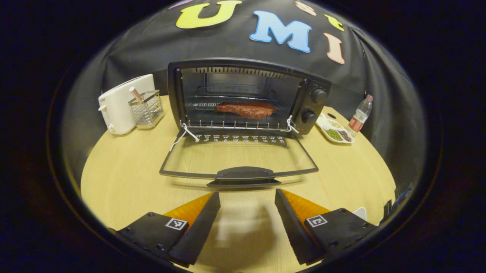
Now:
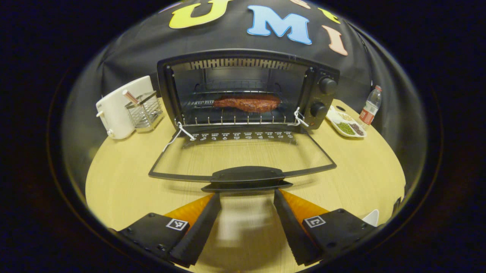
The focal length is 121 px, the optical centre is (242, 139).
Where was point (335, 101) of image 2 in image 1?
[326, 108]
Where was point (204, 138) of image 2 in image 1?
[206, 140]
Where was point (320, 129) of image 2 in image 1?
[309, 134]
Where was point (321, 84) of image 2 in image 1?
[312, 94]
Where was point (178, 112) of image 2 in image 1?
[182, 113]
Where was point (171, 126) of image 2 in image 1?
[173, 125]
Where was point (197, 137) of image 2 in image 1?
[200, 138]
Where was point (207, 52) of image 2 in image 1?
[214, 60]
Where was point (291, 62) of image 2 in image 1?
[288, 75]
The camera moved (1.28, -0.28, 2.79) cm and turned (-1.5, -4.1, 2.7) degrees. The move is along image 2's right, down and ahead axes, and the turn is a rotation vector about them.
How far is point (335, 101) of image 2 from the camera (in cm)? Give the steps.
Match in image 1: (326, 108)
Lens distortion: too large to triangulate
Estimated depth: about 53.0 cm
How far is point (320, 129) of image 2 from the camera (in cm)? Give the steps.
Match in image 1: (309, 134)
Lens distortion: too large to triangulate
Estimated depth: about 30.7 cm
